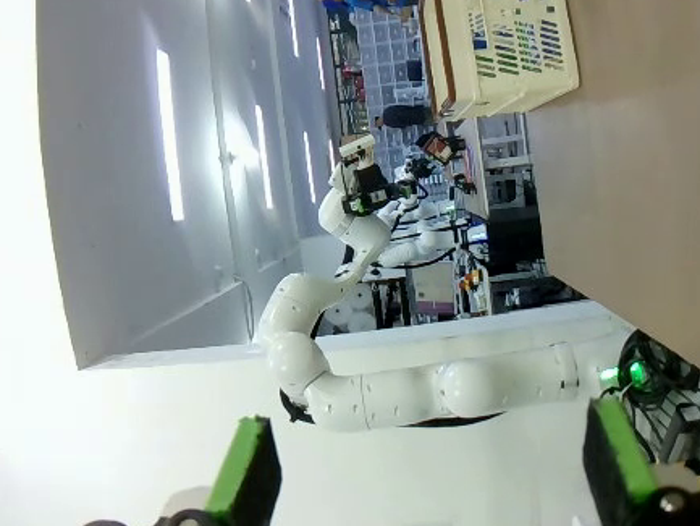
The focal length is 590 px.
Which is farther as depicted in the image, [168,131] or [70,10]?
[168,131]

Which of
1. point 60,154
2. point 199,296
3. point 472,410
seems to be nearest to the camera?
point 472,410

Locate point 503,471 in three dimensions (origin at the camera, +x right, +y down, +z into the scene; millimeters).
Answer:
(602, 841, 2193)

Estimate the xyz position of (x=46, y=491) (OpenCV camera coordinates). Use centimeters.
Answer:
(-152.2, 113.8, 250.5)

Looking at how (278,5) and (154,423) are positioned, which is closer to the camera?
(154,423)

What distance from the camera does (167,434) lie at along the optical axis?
2.369 m

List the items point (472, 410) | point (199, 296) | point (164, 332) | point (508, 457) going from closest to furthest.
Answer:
point (472, 410) < point (508, 457) < point (164, 332) < point (199, 296)

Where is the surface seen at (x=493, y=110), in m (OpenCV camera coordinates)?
(0.235, -0.249, 0.919)

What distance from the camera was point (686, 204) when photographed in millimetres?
501

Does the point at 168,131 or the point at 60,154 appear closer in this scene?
the point at 60,154

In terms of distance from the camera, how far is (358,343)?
2183 mm

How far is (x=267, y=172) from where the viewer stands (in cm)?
508.8

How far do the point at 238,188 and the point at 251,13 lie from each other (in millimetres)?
1596

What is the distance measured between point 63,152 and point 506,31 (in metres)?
2.312

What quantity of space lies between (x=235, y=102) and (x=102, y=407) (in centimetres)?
289.4

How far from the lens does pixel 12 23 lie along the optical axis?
2.238 meters

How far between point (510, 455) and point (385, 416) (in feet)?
4.455

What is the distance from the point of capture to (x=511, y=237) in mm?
3368

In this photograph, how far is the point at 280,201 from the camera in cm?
529.1

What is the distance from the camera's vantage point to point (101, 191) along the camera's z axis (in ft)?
9.098

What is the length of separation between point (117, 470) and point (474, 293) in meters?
2.307

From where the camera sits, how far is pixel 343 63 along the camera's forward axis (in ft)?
18.511

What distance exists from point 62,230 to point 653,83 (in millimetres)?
2491
